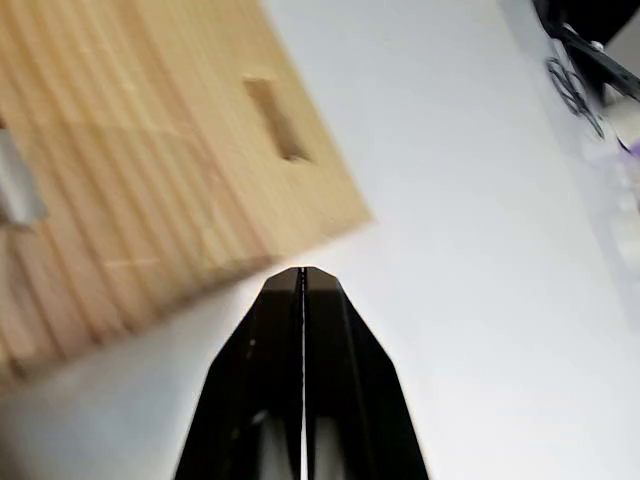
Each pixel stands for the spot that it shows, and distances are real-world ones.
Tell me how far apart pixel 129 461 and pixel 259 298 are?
2.26 inches

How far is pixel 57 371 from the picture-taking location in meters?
0.077

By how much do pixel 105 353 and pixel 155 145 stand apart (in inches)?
2.66

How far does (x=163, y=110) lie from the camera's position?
108 mm

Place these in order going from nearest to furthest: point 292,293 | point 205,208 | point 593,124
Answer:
point 292,293
point 205,208
point 593,124

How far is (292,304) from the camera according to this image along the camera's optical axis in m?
0.074

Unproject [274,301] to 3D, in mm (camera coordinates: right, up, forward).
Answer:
(-9, -11, 75)

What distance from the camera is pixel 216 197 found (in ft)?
0.357

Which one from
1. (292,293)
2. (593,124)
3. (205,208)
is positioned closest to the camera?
(292,293)

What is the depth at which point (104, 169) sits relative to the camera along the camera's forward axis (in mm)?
93

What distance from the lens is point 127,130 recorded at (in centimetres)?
10.0

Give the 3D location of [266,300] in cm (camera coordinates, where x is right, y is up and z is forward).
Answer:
(-1.1, -1.1, 7.5)

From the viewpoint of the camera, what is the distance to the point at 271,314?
0.232ft

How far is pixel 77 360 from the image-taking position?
0.259 feet

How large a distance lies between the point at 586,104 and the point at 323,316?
771 mm

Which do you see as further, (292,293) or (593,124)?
(593,124)

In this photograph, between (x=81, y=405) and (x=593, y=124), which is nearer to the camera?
(x=81, y=405)

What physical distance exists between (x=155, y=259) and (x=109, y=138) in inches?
1.65

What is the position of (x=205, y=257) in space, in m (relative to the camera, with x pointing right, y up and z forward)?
(-0.035, 0.000, 0.101)

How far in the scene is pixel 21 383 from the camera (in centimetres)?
7.3
